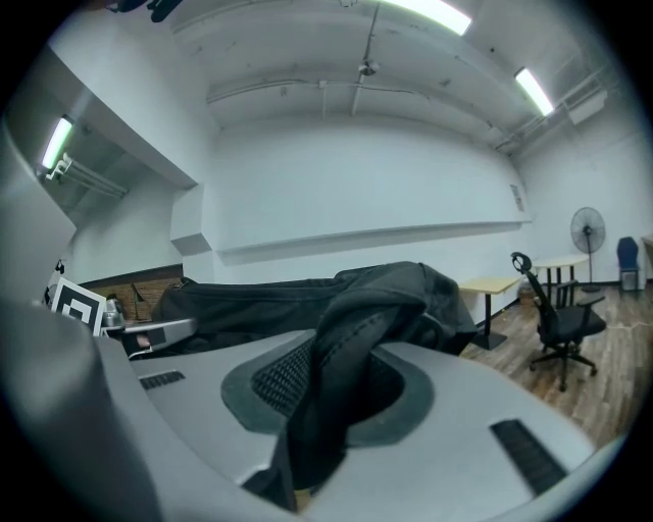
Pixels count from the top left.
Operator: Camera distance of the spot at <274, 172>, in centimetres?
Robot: 136.1 cm
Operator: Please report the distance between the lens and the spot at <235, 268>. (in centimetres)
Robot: 137.2 cm
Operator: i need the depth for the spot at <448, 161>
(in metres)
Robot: 1.524 m
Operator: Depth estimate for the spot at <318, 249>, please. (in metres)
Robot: 1.442 m
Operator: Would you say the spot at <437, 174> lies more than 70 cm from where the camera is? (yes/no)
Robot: Yes
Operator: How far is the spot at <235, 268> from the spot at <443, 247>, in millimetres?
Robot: 2261 mm
